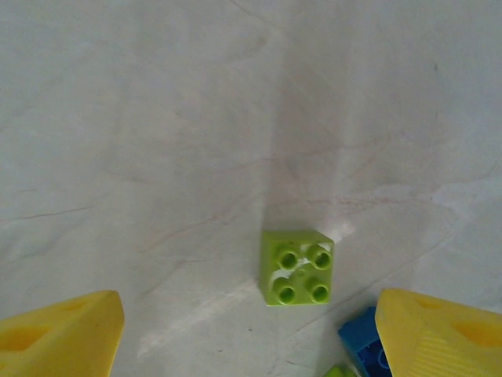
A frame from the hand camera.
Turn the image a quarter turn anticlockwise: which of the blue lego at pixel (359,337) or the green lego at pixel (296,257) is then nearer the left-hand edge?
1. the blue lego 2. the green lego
2
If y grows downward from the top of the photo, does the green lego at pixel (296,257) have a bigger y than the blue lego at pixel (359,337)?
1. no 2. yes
1
